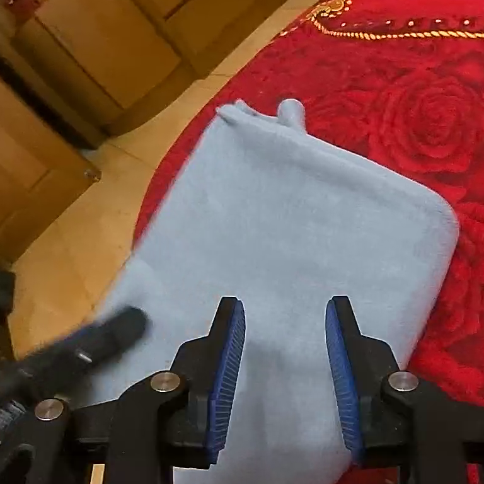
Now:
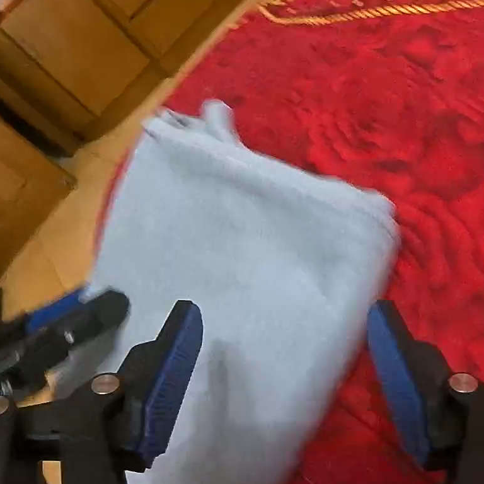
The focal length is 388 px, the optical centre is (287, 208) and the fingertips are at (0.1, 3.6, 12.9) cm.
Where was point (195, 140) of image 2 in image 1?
[275, 129]
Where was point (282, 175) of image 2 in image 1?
[368, 167]
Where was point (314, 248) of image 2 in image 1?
[394, 239]
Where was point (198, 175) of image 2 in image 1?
[278, 163]
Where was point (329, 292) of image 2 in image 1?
[402, 282]
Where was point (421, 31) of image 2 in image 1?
[470, 55]
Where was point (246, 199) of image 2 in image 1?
[328, 189]
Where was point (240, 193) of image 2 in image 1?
[322, 183]
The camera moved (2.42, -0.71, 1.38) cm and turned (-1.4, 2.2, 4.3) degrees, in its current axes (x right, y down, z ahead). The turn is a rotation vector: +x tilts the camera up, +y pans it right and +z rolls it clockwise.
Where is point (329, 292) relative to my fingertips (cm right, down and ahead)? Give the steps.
Match in image 1: (402, 282)
Lens distortion: small
With the camera's turn undone = (402, 282) rotated by (1.4, -2.2, -4.3) degrees = (390, 263)
Disparity in x = 390 - 329 = 61 px
Pixels from centre = 390 - 287 = 103 px
Depth = (focal length · move right - pixels from centre · move ahead) / disparity = (388 · 2.42 - 103 · 1.38) / 61 = (938.96 - 142.14) / 61 = 796.82 / 61 = 13.1 cm
Right of the camera = (x - centre x) · depth / focal length = (329 - 287) · 13.1 / 388 = 1.4 cm
Down from the camera = (y - centre y) · depth / focal length = (292 - 208) · 13.1 / 388 = 2.8 cm
From the fingertips = (right, down, depth) - fingertips = (1.4, 2.8, 13.1) - (0.1, 3.6, 12.9) = (1.3, -0.8, 0.2) cm
Between the fingers? yes
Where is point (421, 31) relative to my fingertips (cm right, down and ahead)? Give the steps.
Match in image 1: (470, 55)
Lens distortion: too large to triangulate
Estimated depth ≈ 22.3 cm
Right of the camera ≈ 8.7 cm
Down from the camera ≈ -11.6 cm
From the fingertips = (right, down, depth) - fingertips = (8.7, -11.6, 22.3) - (0.1, 3.6, 12.9) = (8.6, -15.2, 9.4) cm
Between the fingers? no
